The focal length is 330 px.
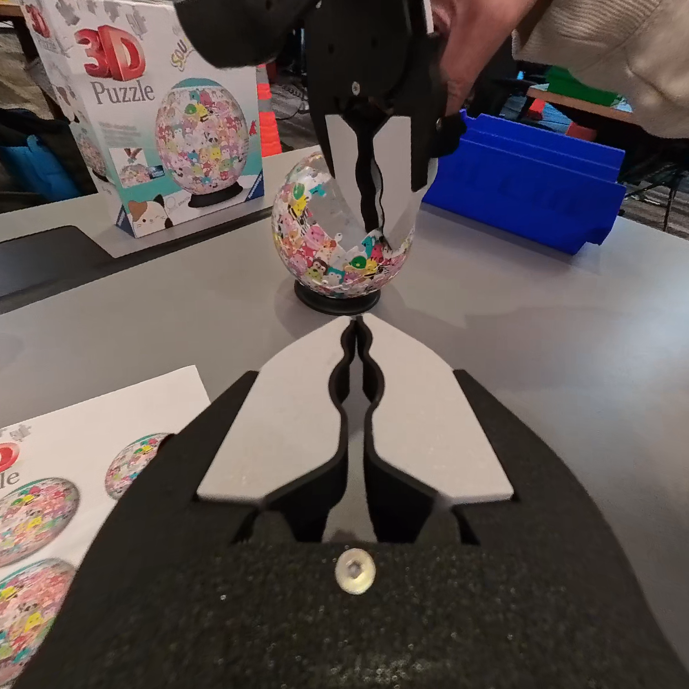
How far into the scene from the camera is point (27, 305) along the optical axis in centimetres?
29.7

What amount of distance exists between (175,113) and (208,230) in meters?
0.117

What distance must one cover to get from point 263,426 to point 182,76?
1.339 ft

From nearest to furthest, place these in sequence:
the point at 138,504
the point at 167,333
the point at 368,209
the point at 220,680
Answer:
the point at 220,680 → the point at 138,504 → the point at 368,209 → the point at 167,333

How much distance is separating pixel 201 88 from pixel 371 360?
0.405 meters

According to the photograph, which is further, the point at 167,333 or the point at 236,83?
the point at 236,83

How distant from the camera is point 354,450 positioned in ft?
0.752

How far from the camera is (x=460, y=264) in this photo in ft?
1.356

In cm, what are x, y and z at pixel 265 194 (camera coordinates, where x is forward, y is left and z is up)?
(49.4, 11.5, 22.3)

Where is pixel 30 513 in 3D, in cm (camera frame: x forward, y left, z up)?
(19.0, 17.0, -9.2)

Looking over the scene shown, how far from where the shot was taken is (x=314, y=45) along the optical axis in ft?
0.604

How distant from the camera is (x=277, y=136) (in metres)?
1.792

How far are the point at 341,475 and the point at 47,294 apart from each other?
1.184 feet

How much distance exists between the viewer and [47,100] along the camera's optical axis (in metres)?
1.904

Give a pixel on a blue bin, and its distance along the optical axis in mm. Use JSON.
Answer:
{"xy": [524, 188], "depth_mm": 438}

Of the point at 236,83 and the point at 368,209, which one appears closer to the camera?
the point at 368,209

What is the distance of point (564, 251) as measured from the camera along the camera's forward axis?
460mm

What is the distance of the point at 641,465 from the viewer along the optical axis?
0.238 metres
